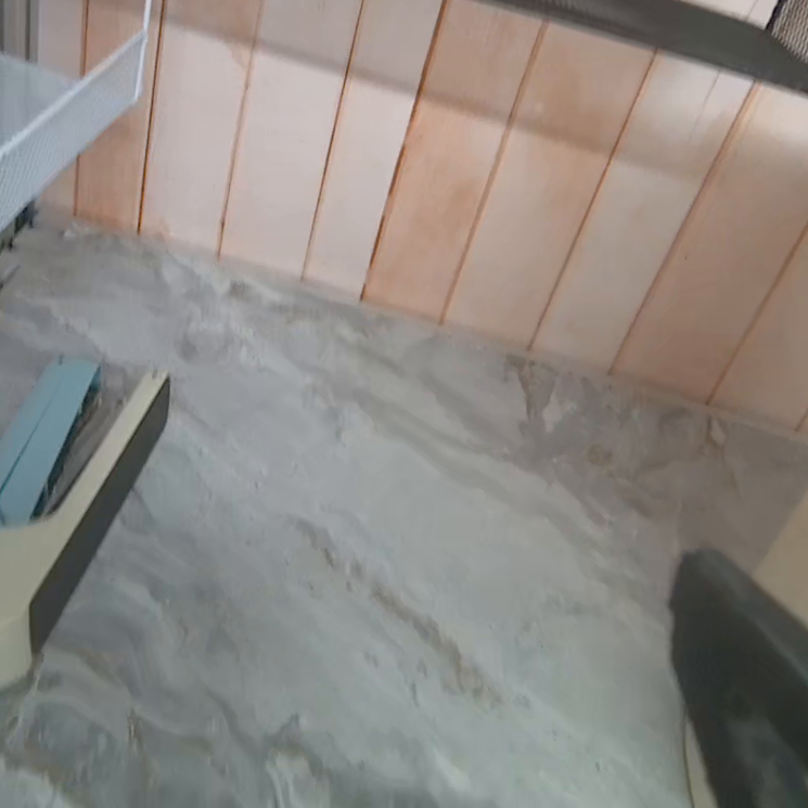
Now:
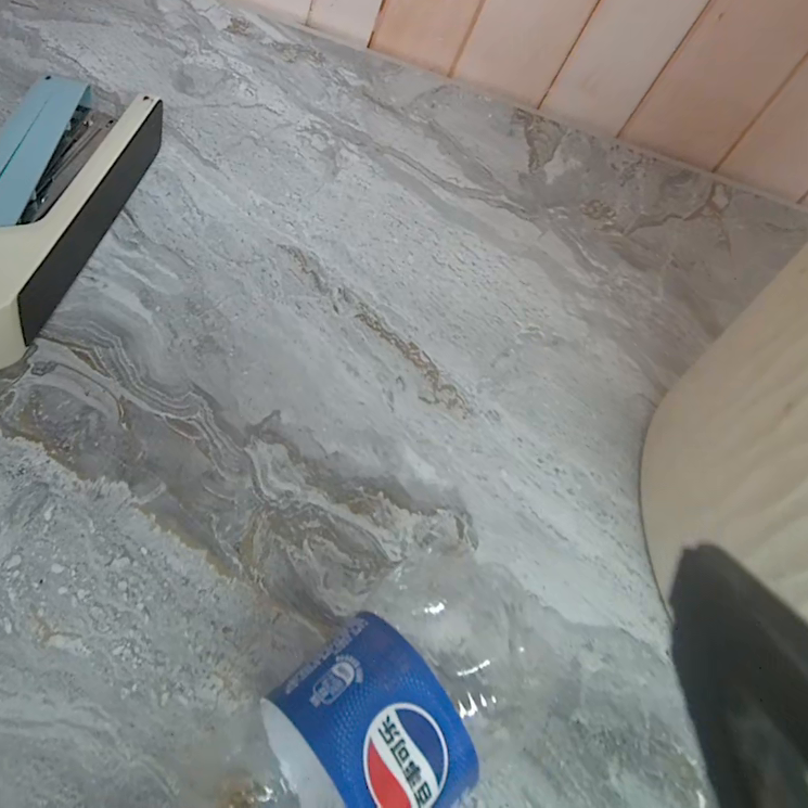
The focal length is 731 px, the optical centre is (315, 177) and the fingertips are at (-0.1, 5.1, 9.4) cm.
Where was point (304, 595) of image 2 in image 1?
out of view
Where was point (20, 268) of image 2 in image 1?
[32, 572]
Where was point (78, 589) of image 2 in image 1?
out of view
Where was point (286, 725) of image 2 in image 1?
out of view
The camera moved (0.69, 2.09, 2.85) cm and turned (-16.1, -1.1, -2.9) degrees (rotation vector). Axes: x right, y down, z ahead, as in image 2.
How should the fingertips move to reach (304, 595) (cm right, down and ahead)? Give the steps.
In image 1: out of view, so can't triangulate
Estimated depth ≈ 28.5 cm
Right of the camera ≈ -0.4 cm
Down from the camera ≈ 15.2 cm
Offset = (right, down, depth) - fingertips = (-0.4, 15.2, 28.5) - (-0.1, 5.1, 9.4) = (-0.3, 10.1, 19.1) cm
If I closed now, would that point be between the fingertips? no
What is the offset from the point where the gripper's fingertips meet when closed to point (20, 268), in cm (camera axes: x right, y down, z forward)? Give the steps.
In image 1: (32, 572)
Lens distortion: small, but non-square pixels can throw off triangulation
Estimated depth ≈ 29.9 cm
Right of the camera ≈ -12.1 cm
Down from the camera ≈ 3.4 cm
Offset = (right, down, depth) - fingertips = (-12.1, 3.4, 29.9) - (-0.1, 5.1, 9.4) = (-12.0, -1.7, 20.5) cm
If I closed now, would that point be between the fingertips? no
